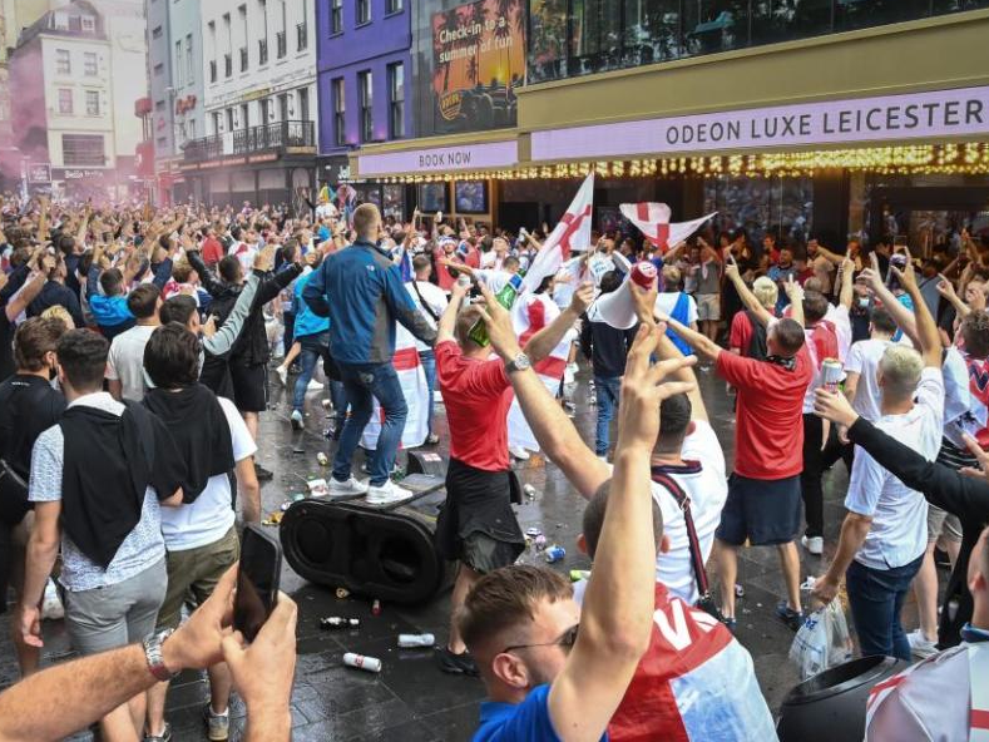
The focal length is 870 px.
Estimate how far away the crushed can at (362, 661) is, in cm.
472.3
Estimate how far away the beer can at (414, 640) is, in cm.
496.5
